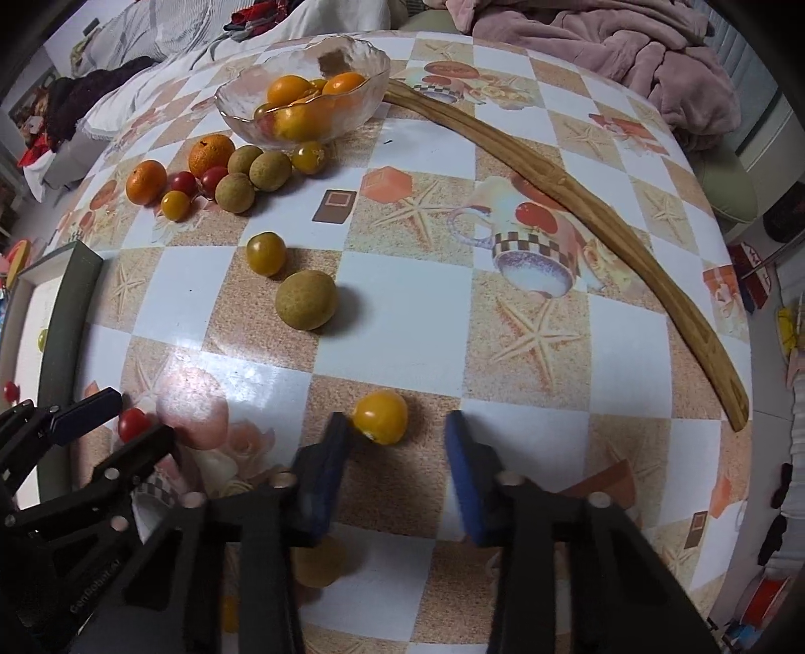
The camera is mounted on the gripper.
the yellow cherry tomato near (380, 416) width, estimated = 2.1 centimeters
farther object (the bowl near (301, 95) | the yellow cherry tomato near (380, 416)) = the bowl
